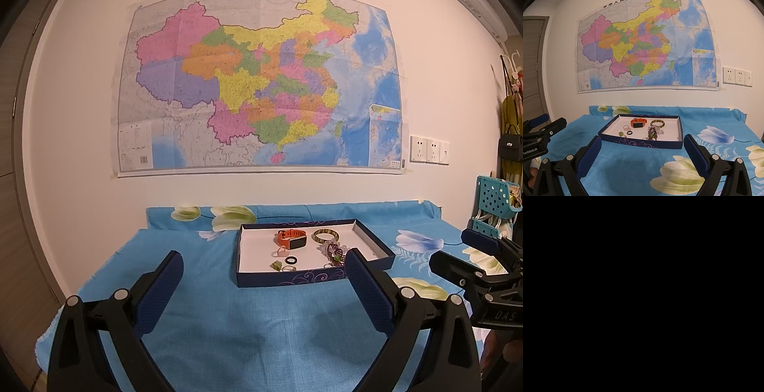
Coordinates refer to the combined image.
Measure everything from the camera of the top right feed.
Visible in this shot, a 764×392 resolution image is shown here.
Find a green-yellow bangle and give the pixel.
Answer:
[657, 124]

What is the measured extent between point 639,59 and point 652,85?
0.507 ft

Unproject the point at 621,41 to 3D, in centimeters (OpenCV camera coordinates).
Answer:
(-12.3, -32.5, 50.7)

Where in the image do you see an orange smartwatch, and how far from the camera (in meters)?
[638, 123], 0.411 meters

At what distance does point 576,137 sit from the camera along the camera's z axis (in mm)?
341

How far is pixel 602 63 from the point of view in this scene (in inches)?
22.52

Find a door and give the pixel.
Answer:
(524, 68)

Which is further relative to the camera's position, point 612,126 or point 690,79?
point 690,79

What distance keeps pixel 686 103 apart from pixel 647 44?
36.7cm

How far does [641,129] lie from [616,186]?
0.262 metres

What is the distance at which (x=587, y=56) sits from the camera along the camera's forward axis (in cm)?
59.2

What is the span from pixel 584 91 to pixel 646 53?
1.711 ft

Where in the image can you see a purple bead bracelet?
[652,134]

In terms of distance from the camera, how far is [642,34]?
1.537 ft

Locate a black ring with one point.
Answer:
(629, 132)

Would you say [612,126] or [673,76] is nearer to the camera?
[612,126]

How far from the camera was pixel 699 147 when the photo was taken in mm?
73

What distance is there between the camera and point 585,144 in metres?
0.303

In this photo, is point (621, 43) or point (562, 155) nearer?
point (562, 155)

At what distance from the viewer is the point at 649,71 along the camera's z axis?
511 millimetres

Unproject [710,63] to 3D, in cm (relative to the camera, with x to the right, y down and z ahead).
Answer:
(34.0, -18.3, 41.5)

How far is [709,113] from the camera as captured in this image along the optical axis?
44.5cm
